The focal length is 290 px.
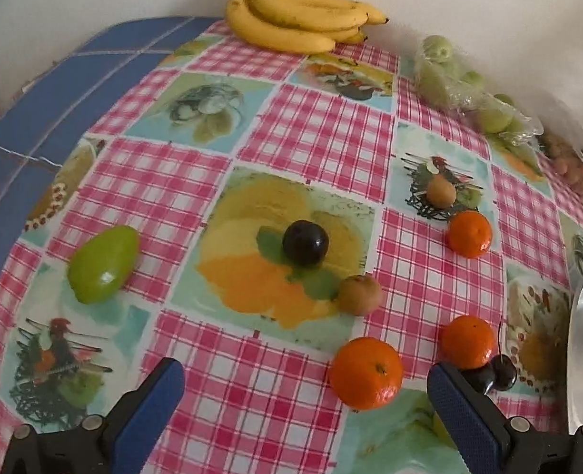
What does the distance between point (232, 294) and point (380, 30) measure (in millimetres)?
437

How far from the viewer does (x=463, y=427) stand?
6.3 cm

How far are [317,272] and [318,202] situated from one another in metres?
0.055

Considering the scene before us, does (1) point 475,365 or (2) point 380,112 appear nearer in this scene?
(1) point 475,365

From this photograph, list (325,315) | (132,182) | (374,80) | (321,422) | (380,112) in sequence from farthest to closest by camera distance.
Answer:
(374,80) > (380,112) > (132,182) > (325,315) > (321,422)

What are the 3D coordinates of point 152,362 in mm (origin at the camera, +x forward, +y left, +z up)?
(148, 84, -71)

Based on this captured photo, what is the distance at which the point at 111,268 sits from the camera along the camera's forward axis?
0.147m

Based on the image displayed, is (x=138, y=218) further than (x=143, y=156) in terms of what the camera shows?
No

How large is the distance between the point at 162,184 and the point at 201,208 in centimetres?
4.2

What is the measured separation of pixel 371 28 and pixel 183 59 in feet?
0.907

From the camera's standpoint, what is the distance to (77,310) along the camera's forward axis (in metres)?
0.155

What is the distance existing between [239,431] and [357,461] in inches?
2.84

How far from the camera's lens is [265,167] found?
22.5 cm

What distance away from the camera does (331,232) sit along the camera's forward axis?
0.203 m

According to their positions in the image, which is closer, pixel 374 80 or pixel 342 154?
pixel 342 154

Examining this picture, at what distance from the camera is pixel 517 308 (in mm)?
191

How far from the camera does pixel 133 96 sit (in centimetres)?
26.6

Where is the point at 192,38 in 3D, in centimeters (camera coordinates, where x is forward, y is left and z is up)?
(34.6, 14.8, 30.2)

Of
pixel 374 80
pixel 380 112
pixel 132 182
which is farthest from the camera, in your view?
pixel 374 80

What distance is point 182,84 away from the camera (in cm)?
27.6

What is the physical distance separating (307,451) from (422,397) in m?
0.081

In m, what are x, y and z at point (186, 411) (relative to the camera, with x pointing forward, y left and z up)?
(0.136, 0.061, -0.096)

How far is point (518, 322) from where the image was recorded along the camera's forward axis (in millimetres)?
185
